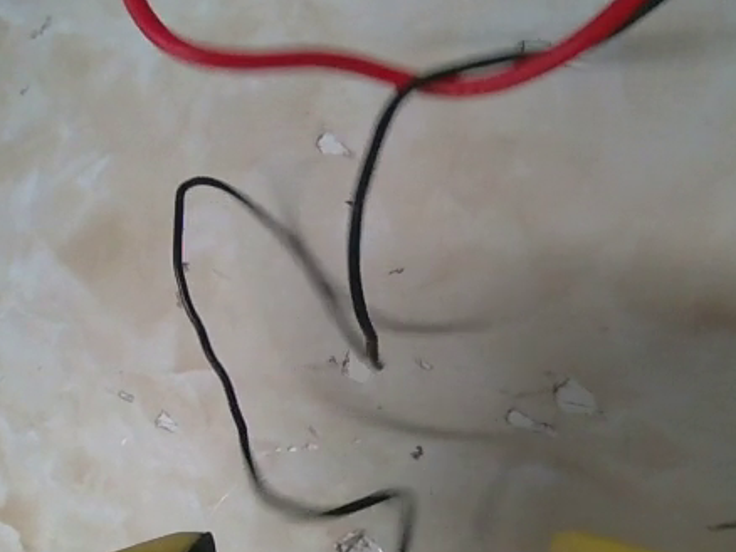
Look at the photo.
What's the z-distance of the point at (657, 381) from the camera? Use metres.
0.119
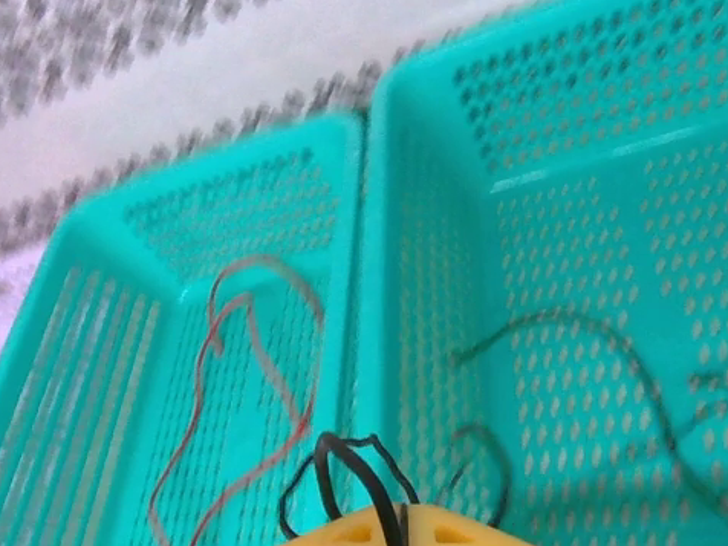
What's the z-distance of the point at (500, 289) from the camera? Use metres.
0.378
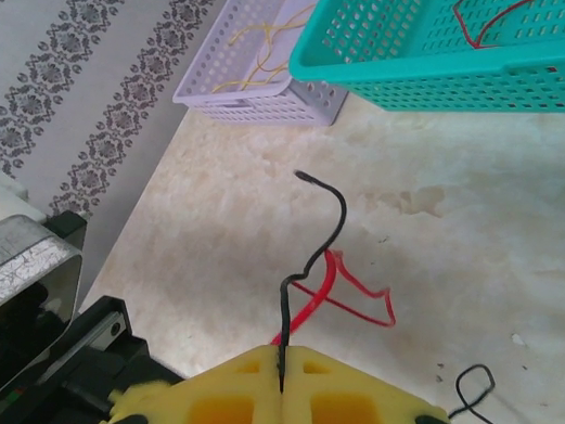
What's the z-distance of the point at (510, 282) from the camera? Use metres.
0.277
